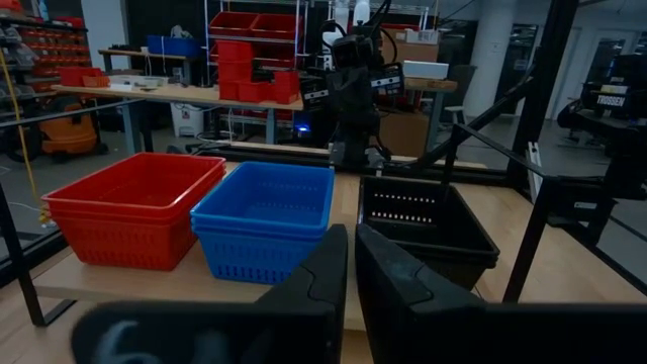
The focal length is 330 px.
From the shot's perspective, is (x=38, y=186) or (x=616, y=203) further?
(x=38, y=186)

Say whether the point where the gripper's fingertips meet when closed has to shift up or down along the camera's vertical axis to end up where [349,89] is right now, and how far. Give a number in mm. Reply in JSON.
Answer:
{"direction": "up", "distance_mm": 180}

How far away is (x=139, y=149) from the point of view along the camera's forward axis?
3072 millimetres

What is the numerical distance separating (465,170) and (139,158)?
2.283 feet

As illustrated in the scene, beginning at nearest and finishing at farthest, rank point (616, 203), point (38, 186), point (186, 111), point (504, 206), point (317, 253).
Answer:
1. point (317, 253)
2. point (504, 206)
3. point (616, 203)
4. point (38, 186)
5. point (186, 111)

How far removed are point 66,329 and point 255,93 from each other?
2.182 m

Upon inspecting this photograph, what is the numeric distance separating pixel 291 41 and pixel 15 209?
3420mm

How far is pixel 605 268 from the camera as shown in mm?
448

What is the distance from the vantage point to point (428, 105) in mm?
2684

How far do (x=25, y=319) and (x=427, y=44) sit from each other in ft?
9.196

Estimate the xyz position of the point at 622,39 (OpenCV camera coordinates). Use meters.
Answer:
(3.485, -1.709, 3.813)

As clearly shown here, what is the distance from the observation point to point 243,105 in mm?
2277

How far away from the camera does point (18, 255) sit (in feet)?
0.906

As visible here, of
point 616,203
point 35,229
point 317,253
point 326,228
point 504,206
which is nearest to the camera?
point 317,253

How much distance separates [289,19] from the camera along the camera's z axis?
447.3 centimetres

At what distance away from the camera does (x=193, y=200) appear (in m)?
0.320

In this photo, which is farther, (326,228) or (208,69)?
(208,69)

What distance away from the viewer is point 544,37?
63.9cm

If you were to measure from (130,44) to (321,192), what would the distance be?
5.266 m

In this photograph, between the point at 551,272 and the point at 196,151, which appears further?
the point at 196,151

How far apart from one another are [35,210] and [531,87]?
301.3 centimetres

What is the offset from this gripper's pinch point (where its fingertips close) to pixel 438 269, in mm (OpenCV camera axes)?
(81, 49, 154)

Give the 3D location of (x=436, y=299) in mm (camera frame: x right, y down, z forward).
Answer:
(20, 21, 60)

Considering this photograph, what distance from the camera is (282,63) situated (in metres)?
4.362

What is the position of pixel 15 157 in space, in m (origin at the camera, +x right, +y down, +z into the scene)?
(-2.996, -0.272, 3.132)

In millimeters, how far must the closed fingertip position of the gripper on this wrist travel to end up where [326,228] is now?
149

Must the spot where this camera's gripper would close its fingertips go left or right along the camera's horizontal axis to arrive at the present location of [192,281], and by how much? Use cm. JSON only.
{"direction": "left", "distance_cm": 13.0}
